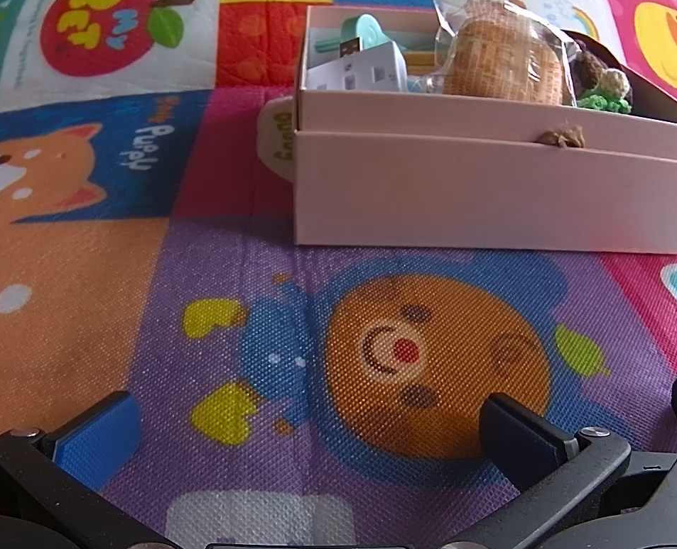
From the camera, how far is the spot at 315,224? In centimeters, please. Round it.
22 cm
Depth of the spot at 570,303 from the viewer? In centimeters, please. Round it.
20 cm
quick q: the spot at 71,137 under 76 cm from the cam?
Yes
Could you work out the distance between the spot at 315,224 and the spot at 464,268? In centimeters, please. Round it.
7 cm
Is the spot at 116,406 nearer than 5 cm to the camera or not?
No
